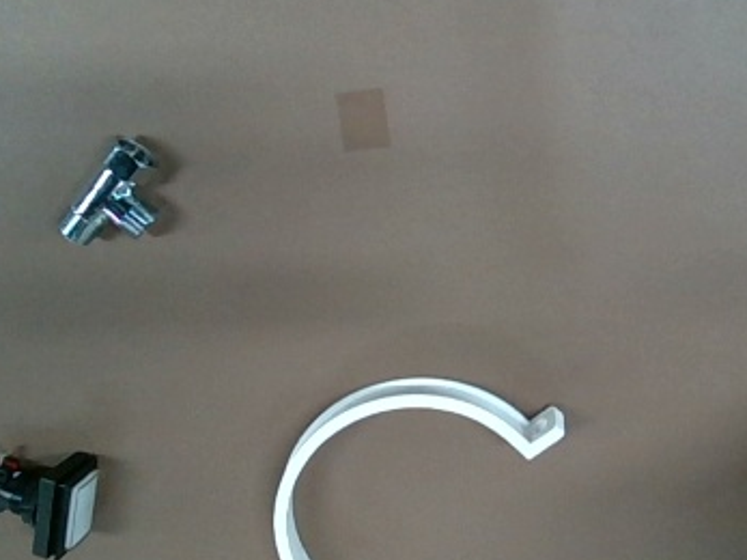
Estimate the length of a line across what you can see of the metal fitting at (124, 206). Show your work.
Real size ~ 3.4 cm
Endpoints: (93, 185), (152, 225)
Apparent size = sqrt((152 - 93)**2 + (225 - 185)**2) = 71 px
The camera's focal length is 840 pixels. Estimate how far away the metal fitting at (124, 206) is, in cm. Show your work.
Distance from the camera = focal length * real size / apparent size = 840 * 3.4 / 71 = 40.2 cm
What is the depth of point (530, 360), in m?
0.463
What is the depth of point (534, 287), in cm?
45.1
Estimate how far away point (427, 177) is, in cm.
43.2
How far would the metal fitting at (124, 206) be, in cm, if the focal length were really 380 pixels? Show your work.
Distance from the camera = focal length * real size / apparent size = 380 * 3.4 / 71 = 18.2 cm
